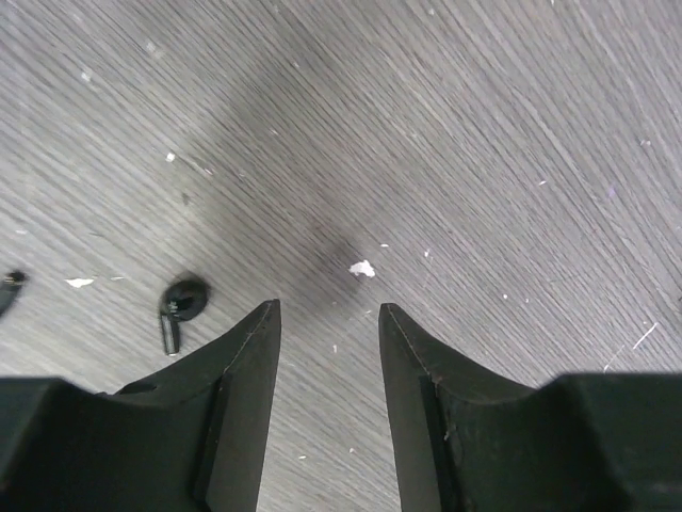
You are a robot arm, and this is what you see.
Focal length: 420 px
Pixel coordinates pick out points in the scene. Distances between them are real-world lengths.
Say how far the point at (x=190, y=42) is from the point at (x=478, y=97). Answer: 103 millimetres
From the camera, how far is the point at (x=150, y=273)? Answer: 156 millimetres
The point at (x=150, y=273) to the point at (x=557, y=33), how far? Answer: 175 millimetres
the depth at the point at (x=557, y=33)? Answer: 153 millimetres
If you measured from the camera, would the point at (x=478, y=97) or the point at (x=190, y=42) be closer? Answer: the point at (x=190, y=42)
